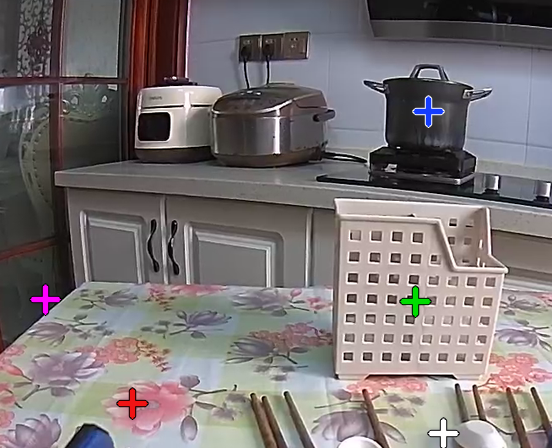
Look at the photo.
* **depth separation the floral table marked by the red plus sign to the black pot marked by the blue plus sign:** 68.5 centimetres
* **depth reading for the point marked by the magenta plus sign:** 159.3 centimetres
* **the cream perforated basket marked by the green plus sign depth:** 42.7 centimetres
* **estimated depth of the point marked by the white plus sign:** 35.9 centimetres
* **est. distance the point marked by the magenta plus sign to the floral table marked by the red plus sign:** 135.7 centimetres
